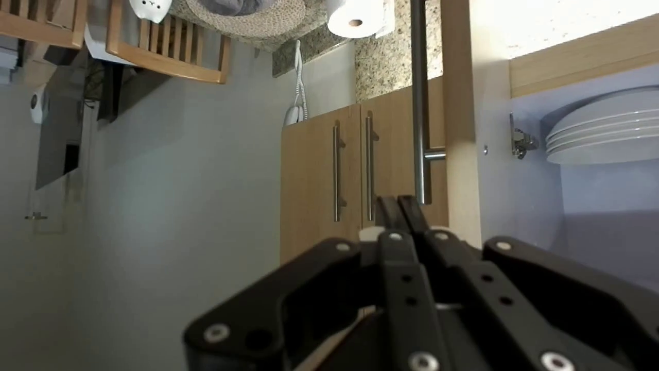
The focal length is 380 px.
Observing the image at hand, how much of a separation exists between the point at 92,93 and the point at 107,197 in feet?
2.858

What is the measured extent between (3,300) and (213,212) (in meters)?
2.697

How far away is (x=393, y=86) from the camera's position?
3.742ft

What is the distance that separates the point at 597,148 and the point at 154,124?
2.597 metres

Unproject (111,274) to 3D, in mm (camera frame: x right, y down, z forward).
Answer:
(-1786, 718, 3062)

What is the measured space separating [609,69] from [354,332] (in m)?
0.597

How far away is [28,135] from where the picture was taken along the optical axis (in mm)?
3388

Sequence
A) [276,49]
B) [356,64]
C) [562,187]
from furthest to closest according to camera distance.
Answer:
1. [276,49]
2. [356,64]
3. [562,187]

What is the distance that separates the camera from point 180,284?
7.193 feet

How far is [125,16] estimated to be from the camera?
4.712 ft

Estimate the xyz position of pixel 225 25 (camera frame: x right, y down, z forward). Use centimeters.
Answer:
(-37.2, -56.1, 131.8)

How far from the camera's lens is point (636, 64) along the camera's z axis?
1.623 ft

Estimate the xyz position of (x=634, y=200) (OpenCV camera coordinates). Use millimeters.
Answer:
(537, 25, 671)

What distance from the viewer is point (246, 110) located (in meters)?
1.785

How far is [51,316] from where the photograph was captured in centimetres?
351.0

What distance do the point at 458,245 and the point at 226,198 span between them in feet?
6.053

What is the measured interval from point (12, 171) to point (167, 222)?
2.026 meters

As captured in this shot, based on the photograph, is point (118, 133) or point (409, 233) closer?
point (409, 233)

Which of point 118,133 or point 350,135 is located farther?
point 118,133

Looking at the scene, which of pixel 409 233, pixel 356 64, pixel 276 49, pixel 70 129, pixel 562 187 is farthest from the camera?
pixel 70 129

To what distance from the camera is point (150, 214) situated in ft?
8.397

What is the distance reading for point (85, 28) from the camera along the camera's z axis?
1441mm

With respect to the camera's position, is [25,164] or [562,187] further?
[25,164]
